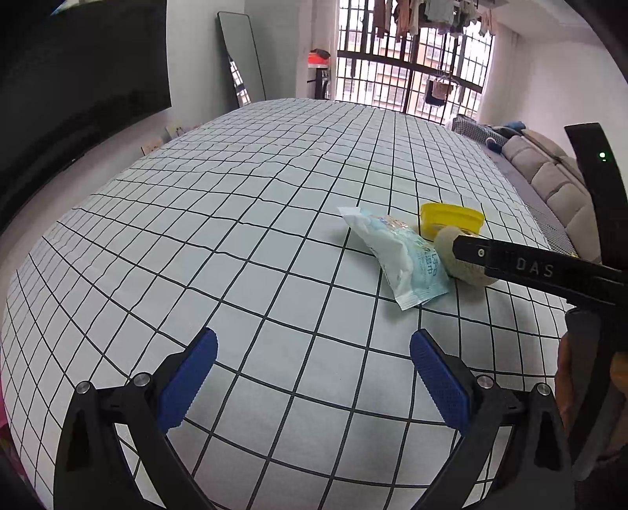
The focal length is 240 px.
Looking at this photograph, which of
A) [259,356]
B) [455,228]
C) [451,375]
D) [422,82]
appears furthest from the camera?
[422,82]

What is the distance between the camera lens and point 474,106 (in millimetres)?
2503

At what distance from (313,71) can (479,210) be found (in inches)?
112.82

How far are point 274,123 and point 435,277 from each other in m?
0.530

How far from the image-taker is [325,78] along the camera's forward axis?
243.0 centimetres

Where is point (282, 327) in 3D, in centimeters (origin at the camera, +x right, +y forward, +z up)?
(-2.3, 16.7, -4.7)

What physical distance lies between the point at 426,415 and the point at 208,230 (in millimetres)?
256

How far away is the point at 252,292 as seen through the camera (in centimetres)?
18.6

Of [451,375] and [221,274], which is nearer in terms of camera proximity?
[451,375]

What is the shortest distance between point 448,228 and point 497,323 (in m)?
0.104

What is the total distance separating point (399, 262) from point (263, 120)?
566 millimetres

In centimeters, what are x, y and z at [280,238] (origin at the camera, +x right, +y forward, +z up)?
(-3.3, 23.1, 2.4)

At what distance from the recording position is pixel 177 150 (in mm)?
410

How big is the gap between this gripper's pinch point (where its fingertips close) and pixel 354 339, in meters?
0.048

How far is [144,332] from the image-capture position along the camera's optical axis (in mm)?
151

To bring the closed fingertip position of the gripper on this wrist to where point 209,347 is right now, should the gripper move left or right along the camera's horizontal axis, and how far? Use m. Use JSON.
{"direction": "left", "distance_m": 0.048}

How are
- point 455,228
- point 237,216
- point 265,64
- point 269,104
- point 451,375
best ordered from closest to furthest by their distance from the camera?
1. point 451,375
2. point 455,228
3. point 237,216
4. point 269,104
5. point 265,64

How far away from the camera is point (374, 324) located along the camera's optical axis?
173 mm

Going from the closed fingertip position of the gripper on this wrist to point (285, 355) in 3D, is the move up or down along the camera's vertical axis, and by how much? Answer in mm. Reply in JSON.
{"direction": "down", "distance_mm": 28}

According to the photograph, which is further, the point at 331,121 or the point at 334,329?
the point at 331,121

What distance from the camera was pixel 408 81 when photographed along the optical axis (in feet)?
8.650

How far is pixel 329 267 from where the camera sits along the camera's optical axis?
0.209 metres

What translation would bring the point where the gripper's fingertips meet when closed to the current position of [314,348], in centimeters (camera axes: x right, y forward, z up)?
(0.0, 2.7, -2.4)

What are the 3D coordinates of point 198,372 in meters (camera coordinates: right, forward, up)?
(-0.049, 0.086, -0.046)

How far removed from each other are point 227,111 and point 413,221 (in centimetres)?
202.9

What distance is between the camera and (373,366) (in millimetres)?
150

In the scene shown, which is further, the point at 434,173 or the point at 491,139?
the point at 491,139
